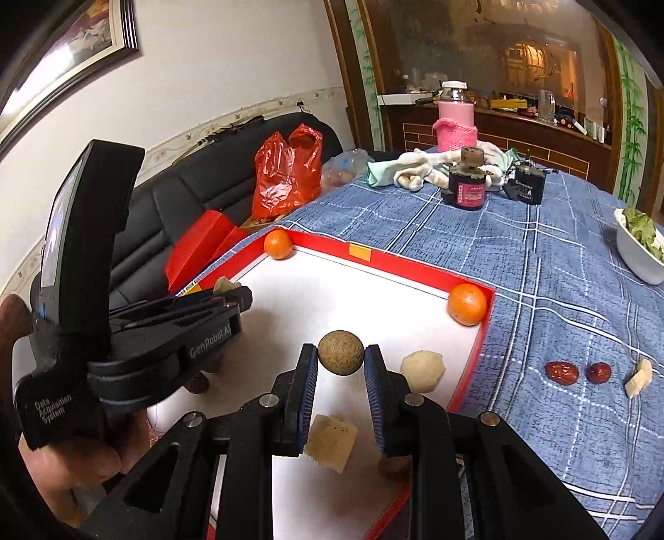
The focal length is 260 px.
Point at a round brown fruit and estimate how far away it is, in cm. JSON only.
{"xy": [340, 352], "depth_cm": 11.6}
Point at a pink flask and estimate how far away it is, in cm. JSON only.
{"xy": [455, 121], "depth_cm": 34.8}
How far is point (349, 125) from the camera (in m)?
1.607
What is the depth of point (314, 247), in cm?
29.0
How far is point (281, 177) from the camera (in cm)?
81.7
